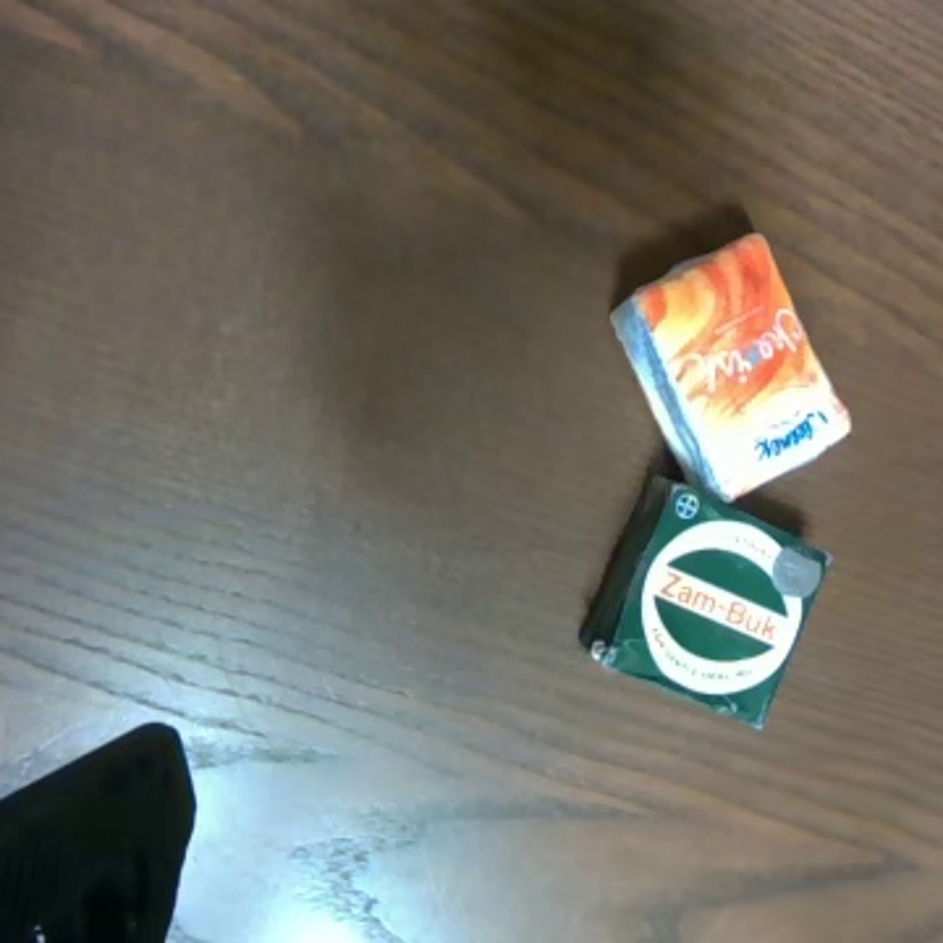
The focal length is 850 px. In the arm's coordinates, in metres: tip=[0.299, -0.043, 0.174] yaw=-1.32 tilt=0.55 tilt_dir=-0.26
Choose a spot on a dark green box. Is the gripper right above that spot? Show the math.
Dark green box: at (716, 577)
Where the gripper would land: (418, 588)
Error right in the image ≈ 0.092 m
Error up in the image ≈ 0.004 m
Image right, in the arm's axes = (cos(yaw), sin(yaw)) = (cos(-1.32), sin(-1.32)) = (0.248, -0.969)
Image up, in the arm's axes = (-sin(yaw), cos(yaw)) = (0.969, 0.248)
Move = error right * image right + error up * image up = 0.092 * (0.248, -0.969) + 0.004 * (0.969, 0.248) = (0.027, -0.088) m
Target = tip + move = (0.299, -0.043) + (0.027, -0.088) = (0.326, -0.131) m
Length of the move = sqrt(0.027^2 + (-0.088)^2) = 0.092 m
Lined up (within 0.02 m)? 0.092 >= 0.02, so no
